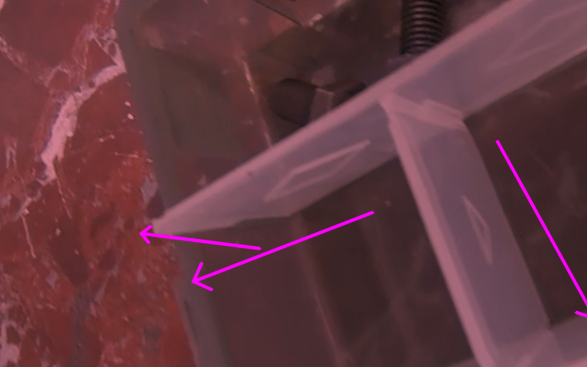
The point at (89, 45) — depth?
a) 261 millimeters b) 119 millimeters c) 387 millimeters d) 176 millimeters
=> a
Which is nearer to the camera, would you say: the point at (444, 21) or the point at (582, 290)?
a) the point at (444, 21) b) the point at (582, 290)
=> b
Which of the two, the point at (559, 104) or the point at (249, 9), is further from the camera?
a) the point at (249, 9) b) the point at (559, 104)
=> a
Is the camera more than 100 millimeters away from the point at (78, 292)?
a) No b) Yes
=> b
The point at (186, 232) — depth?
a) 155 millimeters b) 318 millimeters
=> a
